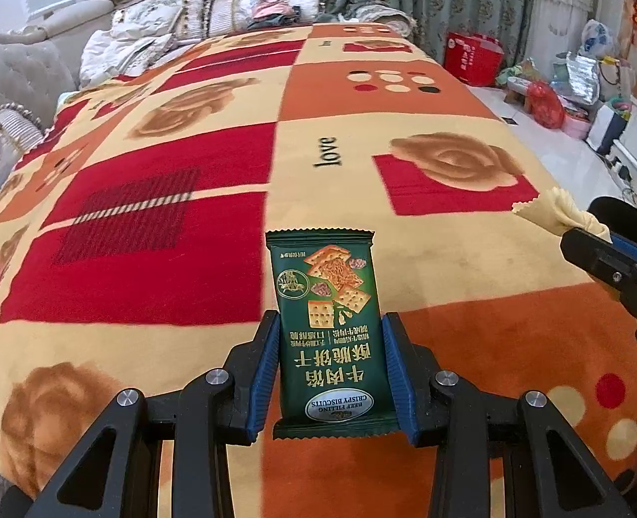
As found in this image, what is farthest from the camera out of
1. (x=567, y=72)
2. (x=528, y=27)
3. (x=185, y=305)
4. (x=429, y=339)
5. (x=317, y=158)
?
(x=528, y=27)

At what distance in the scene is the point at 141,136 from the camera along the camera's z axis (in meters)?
0.38

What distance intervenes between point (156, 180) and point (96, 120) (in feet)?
1.72

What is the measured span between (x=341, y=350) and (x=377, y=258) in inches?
4.29

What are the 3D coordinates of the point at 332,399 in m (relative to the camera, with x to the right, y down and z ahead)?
(0.005, 0.052, 0.104)

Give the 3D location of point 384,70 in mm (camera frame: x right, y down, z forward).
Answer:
(115, -332, 461)

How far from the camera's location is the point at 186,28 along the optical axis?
1.28 metres

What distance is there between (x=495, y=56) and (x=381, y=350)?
2.33m

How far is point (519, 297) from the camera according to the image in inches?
7.06

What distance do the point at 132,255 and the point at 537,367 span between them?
314mm

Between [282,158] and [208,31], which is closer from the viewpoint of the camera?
[282,158]

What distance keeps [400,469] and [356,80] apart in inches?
19.38

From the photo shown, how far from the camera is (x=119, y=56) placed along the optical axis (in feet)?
3.54

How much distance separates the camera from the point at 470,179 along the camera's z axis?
261 mm

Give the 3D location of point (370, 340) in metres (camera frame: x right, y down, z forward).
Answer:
(0.020, 0.032, 0.115)

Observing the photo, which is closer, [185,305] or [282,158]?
[185,305]

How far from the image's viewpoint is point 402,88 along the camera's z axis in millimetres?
401

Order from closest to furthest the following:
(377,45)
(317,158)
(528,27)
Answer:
(317,158) < (377,45) < (528,27)

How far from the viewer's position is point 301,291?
126mm

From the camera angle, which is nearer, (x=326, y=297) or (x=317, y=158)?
(x=326, y=297)

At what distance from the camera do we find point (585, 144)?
1250 millimetres

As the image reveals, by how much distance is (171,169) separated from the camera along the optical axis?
12.02 inches

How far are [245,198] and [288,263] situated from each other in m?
0.15
